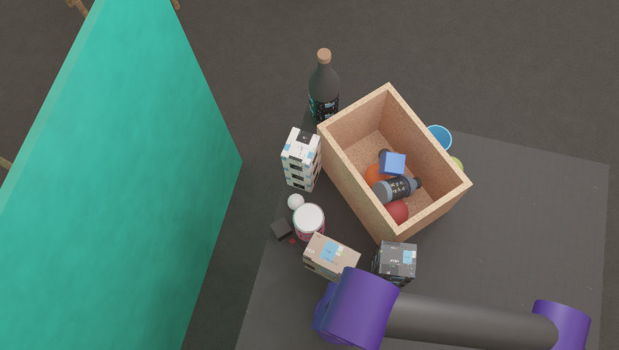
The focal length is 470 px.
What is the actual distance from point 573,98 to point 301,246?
1604 mm

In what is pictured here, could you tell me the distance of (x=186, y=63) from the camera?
1.256m

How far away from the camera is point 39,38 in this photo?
2305mm

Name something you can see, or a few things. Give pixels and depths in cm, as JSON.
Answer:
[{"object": "bottle", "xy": [395, 188], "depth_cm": 110.1}, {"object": "can", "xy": [308, 220], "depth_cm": 109.9}, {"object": "cube", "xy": [281, 229], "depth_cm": 116.5}, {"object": "ball", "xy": [295, 201], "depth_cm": 118.6}]

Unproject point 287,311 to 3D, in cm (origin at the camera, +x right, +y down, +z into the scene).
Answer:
(-5.4, 33.0, 113.8)

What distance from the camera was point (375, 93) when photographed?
1082 millimetres

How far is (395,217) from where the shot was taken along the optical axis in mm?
1131

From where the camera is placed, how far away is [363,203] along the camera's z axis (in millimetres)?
1069

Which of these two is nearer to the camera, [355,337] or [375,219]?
[355,337]

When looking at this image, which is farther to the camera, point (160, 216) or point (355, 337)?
point (160, 216)

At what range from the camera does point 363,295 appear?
675mm

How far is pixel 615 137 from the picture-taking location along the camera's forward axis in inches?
80.37

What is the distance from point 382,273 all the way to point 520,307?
1.327 ft

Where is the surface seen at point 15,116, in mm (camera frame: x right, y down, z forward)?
(-1346, -269, 2164)

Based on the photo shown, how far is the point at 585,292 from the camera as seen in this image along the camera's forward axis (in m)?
1.132

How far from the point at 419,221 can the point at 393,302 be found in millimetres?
333

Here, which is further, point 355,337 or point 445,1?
point 445,1

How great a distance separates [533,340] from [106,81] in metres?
0.898
